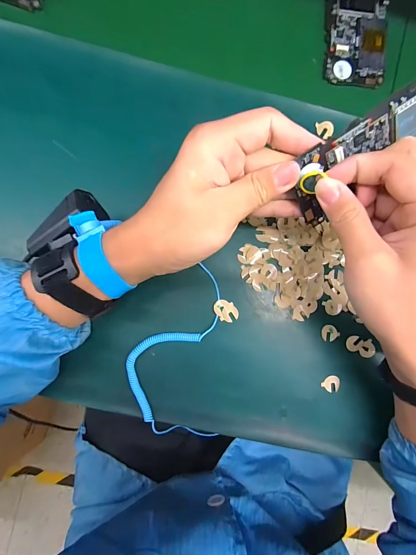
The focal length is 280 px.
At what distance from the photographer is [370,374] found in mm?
278

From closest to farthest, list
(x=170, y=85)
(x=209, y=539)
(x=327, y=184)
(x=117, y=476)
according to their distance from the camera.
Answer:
(x=327, y=184), (x=209, y=539), (x=170, y=85), (x=117, y=476)

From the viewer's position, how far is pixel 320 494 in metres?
0.39

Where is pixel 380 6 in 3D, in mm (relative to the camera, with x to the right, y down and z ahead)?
(191, -294, 320)

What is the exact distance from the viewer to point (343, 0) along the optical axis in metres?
0.32

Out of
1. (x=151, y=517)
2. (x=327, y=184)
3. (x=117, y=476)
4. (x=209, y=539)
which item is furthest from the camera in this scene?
(x=117, y=476)

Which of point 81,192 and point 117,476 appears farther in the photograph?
point 117,476

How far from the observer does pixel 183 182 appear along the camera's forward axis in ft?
0.61

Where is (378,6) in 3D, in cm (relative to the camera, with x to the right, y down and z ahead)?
(18.8, -29.3, 31.9)

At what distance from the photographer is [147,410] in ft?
0.93

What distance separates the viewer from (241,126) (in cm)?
18.0

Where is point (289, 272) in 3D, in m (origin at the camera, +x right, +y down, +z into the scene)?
(0.087, -0.003, 0.292)

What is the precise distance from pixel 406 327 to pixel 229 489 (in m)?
0.29

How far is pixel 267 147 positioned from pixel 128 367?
23.5cm

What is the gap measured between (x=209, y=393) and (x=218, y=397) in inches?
0.40

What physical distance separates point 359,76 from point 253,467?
1.699 ft

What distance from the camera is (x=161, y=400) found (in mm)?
286

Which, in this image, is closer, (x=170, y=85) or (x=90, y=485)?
(x=170, y=85)

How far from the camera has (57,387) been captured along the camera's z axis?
0.949 ft

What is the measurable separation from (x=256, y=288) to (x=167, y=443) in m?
0.31

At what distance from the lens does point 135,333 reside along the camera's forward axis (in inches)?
12.54

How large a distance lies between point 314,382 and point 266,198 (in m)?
0.20

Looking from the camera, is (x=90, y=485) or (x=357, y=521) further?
(x=357, y=521)
